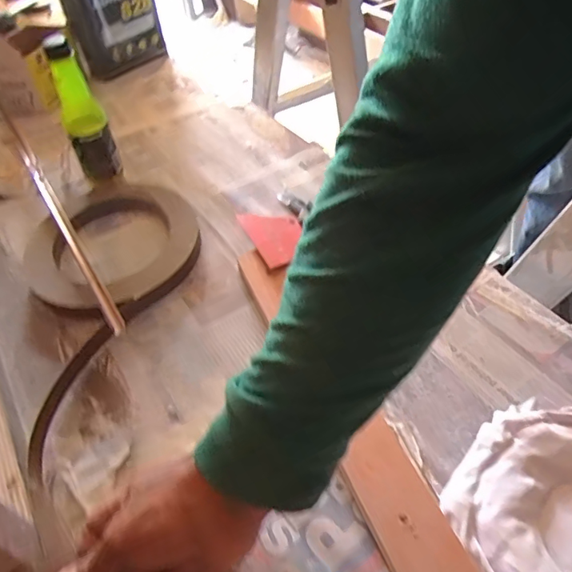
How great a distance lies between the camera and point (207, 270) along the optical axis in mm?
580

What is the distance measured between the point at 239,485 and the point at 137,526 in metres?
0.07

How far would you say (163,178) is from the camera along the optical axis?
70.2cm

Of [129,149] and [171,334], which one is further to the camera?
[129,149]

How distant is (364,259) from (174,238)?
1.292 ft

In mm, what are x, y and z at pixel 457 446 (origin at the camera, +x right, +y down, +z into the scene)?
(145, 136, 416)

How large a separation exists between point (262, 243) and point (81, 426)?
28.6 cm

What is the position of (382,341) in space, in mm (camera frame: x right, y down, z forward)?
(52, 30, 267)

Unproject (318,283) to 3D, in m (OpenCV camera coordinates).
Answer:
(0.017, -0.001, 0.264)

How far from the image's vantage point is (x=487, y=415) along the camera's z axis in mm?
429

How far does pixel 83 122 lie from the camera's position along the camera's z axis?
2.208 ft

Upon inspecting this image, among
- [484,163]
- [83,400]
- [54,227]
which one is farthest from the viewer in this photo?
[54,227]

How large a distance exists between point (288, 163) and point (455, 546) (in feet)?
1.75

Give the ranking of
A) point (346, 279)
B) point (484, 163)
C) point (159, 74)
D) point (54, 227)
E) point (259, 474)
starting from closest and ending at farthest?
point (484, 163)
point (346, 279)
point (259, 474)
point (54, 227)
point (159, 74)

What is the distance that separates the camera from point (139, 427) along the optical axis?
442mm

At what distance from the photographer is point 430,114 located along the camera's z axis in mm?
222

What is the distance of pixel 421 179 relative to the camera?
0.23 metres

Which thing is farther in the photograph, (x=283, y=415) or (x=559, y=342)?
(x=559, y=342)

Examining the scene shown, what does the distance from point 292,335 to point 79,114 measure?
0.54m

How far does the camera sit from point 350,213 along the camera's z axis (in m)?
0.25

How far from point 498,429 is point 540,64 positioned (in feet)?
0.97

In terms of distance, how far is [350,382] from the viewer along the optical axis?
0.891ft

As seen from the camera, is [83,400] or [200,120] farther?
[200,120]
